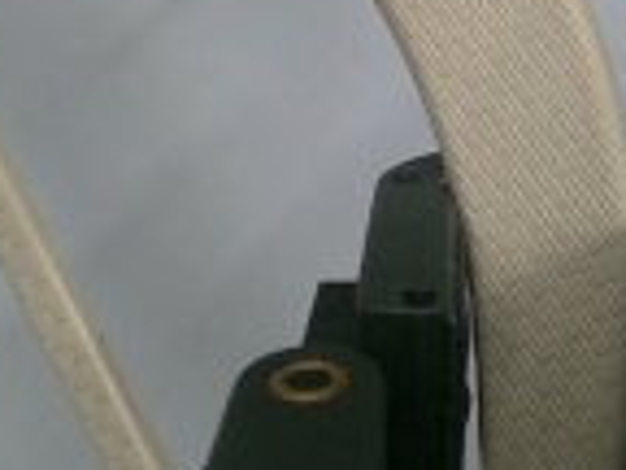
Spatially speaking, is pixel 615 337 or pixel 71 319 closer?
pixel 615 337

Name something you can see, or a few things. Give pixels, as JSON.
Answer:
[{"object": "cream hanger", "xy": [476, 28]}]

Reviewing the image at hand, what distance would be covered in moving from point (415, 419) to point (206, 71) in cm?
9.9

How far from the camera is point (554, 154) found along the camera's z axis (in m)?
0.079

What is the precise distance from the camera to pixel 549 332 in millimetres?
82

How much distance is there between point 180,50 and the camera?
6.28 inches

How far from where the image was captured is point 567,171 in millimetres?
79

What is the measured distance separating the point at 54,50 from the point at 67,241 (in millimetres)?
34

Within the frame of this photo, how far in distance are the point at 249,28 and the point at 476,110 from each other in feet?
0.288

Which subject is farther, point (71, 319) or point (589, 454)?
point (71, 319)

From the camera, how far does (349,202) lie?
15.2 centimetres

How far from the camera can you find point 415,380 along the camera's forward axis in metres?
0.072

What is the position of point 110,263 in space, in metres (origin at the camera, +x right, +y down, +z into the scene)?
(-0.029, 0.004, 0.146)

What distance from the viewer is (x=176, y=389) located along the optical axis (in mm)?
140

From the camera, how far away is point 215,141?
15.4 centimetres

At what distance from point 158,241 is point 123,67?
3.1cm

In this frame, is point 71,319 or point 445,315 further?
point 71,319

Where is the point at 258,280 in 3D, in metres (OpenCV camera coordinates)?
(-0.008, 0.007, 0.146)
